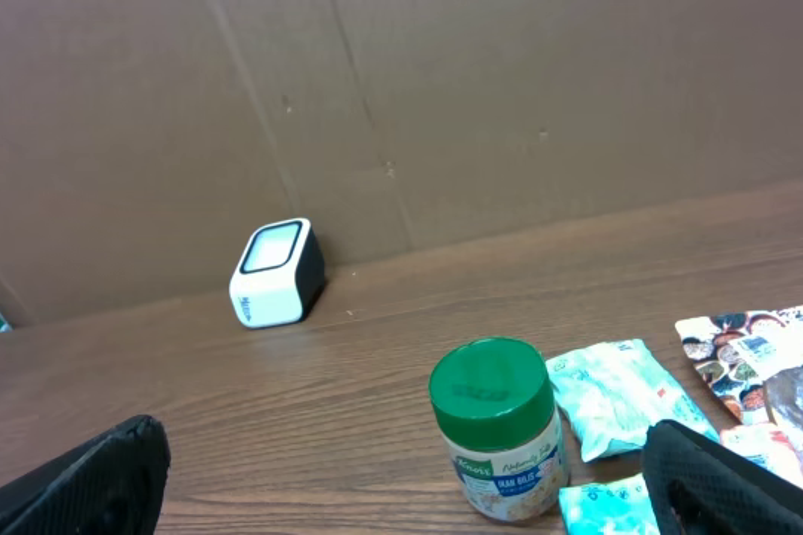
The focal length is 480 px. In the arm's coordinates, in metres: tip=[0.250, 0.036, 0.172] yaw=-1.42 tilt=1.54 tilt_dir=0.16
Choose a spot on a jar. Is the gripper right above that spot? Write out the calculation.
Jar: at (497, 433)
Where the gripper would land: below the image
Error right in the image ≈ 0.008 m
Error up in the image ≈ 0.109 m
Image right, in the arm's axes = (cos(yaw), sin(yaw)) = (cos(-1.42), sin(-1.42)) = (0.150, -0.989)
Image up, in the arm's axes = (-sin(yaw), cos(yaw)) = (0.989, 0.150)
Move = error right * image right + error up * image up = 0.008 * (0.150, -0.989) + 0.109 * (0.989, 0.150) = (0.109, 0.008) m
New position = tip + move = (0.250, 0.036) + (0.109, 0.008) = (0.359, 0.044) m
Distance to move = sqrt(0.109^2 + 0.008^2) = 0.109 m
Lined up (within 0.02 m)? 0.109 >= 0.02, so no
